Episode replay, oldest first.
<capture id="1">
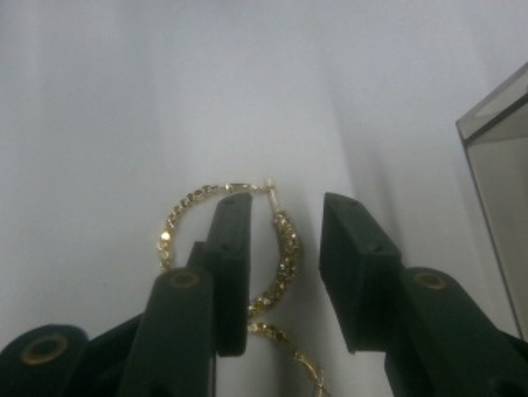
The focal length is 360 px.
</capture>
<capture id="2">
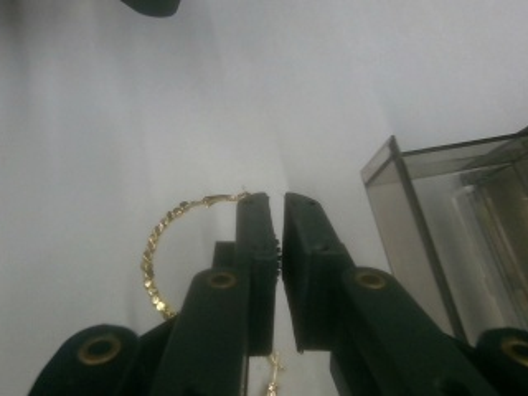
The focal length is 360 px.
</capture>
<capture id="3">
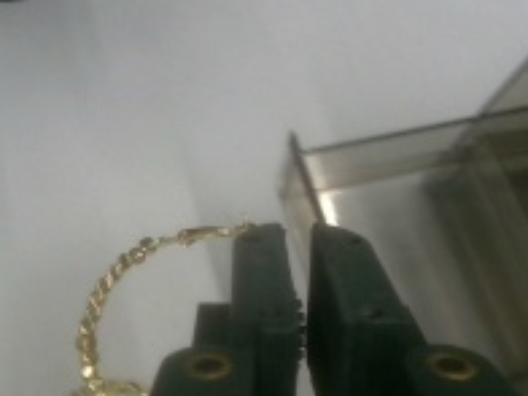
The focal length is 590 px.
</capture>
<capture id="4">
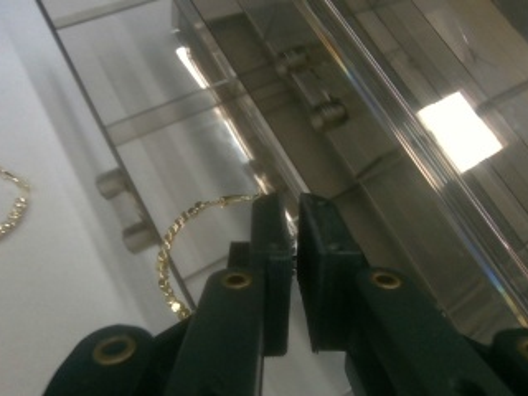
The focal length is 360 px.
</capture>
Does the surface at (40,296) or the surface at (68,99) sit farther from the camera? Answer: the surface at (68,99)
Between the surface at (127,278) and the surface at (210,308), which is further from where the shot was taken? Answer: the surface at (127,278)
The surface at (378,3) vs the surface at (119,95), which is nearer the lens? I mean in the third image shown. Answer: the surface at (119,95)
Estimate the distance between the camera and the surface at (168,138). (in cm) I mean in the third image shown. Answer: approx. 22.6 centimetres
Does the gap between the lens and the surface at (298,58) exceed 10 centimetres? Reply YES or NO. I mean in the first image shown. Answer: YES
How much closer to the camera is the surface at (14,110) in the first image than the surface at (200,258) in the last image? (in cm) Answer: 7.0 centimetres
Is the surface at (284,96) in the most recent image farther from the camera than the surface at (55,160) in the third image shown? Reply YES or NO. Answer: NO
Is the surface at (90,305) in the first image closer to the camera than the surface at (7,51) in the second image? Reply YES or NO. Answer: YES
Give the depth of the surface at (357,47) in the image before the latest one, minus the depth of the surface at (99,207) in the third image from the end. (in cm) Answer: 11.8 centimetres
